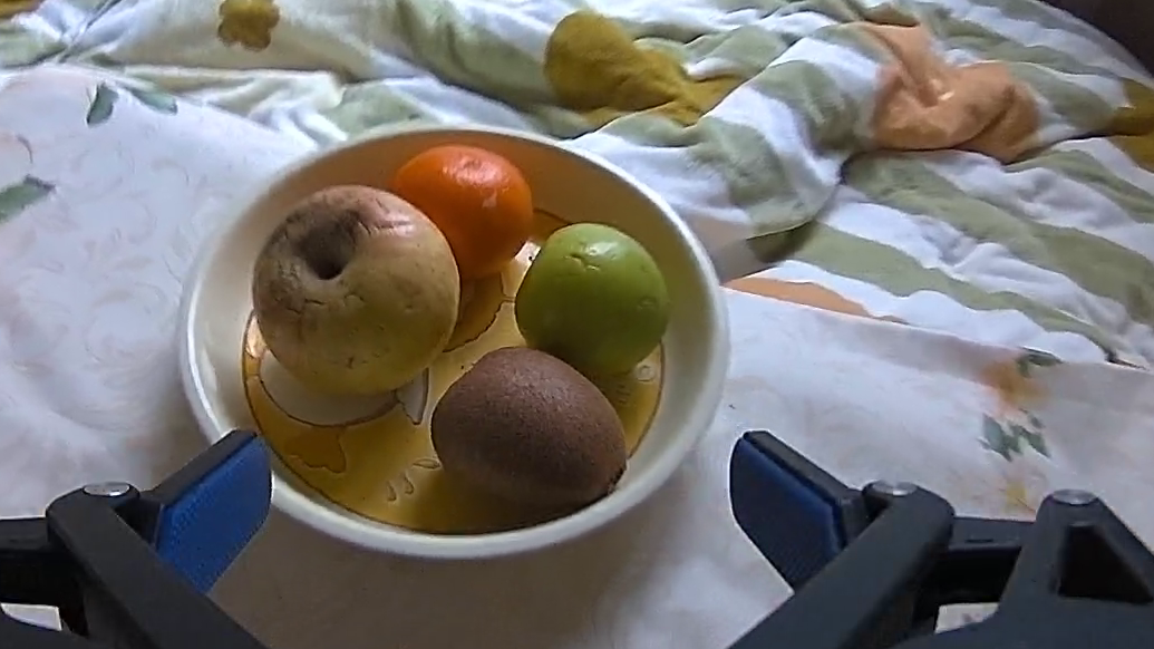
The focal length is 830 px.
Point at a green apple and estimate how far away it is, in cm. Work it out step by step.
Position in the image: (591, 302)
Edge pixels: (531, 265), (662, 333)
Span in the image = sqrt((662 - 531)^2 + (333 - 265)^2) = 148 px
Physical span: about 5.1 cm
Distance from the camera = focal length * physical span / span in the image = 830 * 5.1 / 148 = 28.6 cm
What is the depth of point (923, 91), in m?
0.731
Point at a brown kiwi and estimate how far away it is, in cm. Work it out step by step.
Position in the image: (523, 428)
Edge pixels: (453, 383), (612, 486)
Span in the image = sqrt((612 - 453)^2 + (486 - 383)^2) = 189 px
Physical span: about 5.8 cm
Distance from the camera = focal length * physical span / span in the image = 830 * 5.8 / 189 = 25.5 cm
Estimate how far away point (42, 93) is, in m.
0.421
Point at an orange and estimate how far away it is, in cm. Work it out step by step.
Position in the image: (479, 202)
Edge pixels: (430, 148), (515, 255)
Span in the image = sqrt((515 - 430)^2 + (255 - 148)^2) = 137 px
Physical span: about 5.2 cm
Distance from the camera = focal length * physical span / span in the image = 830 * 5.2 / 137 = 31.5 cm
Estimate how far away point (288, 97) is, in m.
0.713
